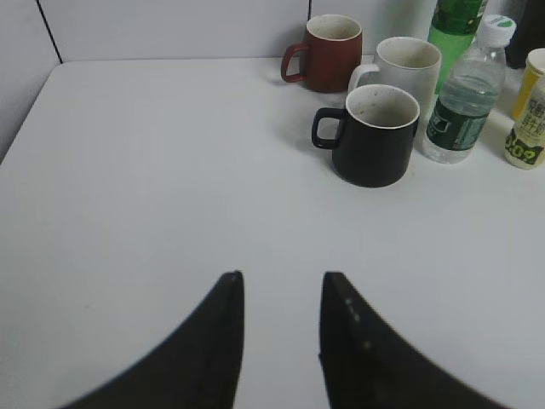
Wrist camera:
<question>Does point (x=326, y=273) lie farther from the camera than point (x=180, y=184)?</question>
<answer>No</answer>
<question>Need depth of point (x=531, y=325) from the camera.</question>
<answer>0.372 m</answer>
<question>Depth reading at point (x=541, y=207)?</question>
<answer>0.468 m</answer>
<question>Please identify which of point (x=38, y=129) and point (x=112, y=261) is nearest the camera.</question>
<answer>Point (x=112, y=261)</answer>
<question>Taking depth into account, what's the distance between point (x=112, y=261) and point (x=326, y=273)?</question>
<answer>0.208 m</answer>
<question>How far off is point (x=508, y=291) from whoever took this picture?</question>
<answer>0.395 m</answer>
<question>What is the true 3D distance from point (x=508, y=291) to point (x=541, y=207)?</question>
<answer>0.130 m</answer>
